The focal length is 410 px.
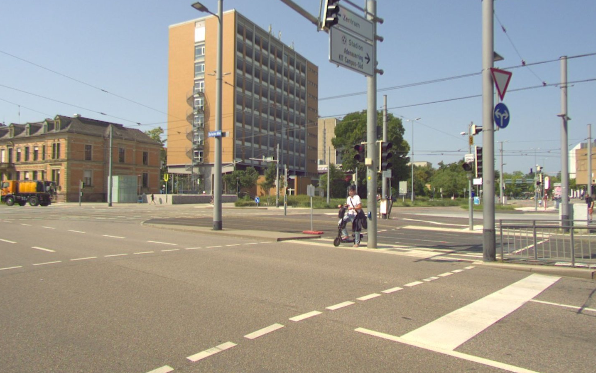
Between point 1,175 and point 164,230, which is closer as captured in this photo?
point 164,230

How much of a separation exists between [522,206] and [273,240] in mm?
50303

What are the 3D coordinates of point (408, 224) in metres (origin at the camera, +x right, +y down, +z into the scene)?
(5.60, 1.89, 21.49)

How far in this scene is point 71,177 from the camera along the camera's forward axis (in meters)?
64.1

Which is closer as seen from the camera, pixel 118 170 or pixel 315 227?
pixel 315 227

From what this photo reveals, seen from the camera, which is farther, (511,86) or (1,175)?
(1,175)

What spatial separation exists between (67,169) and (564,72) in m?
65.6

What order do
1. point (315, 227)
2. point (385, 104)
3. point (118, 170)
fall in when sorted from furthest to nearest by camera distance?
point (118, 170) → point (385, 104) → point (315, 227)

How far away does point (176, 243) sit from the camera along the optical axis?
475 inches

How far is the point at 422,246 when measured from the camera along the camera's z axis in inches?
510

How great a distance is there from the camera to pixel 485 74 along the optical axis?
979 cm

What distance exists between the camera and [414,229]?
19.6 meters

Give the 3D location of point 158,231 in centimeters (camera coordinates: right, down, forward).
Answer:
(-571, 179, 1666)

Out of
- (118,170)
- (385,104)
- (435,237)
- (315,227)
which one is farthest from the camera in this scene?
(118,170)

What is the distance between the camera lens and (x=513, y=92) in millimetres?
9675

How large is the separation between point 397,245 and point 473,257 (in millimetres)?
3029

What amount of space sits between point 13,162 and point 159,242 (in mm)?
75215

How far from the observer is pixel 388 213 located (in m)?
26.5

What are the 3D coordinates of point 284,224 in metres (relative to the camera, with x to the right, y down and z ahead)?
(-0.75, 2.01, 22.40)

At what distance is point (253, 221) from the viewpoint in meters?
24.8

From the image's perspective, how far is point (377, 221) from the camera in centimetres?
1198

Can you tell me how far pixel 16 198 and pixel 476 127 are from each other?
51.5 meters

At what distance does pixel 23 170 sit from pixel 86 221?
192 feet
